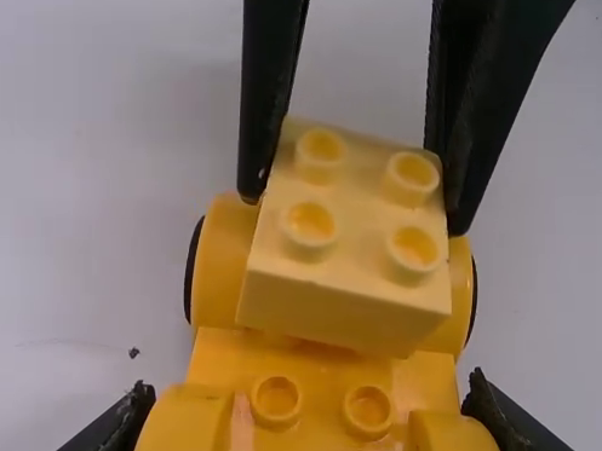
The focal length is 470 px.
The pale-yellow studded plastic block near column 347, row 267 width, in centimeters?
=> 3.2 centimeters
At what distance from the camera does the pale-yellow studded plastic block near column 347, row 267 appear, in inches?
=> 3.0 inches
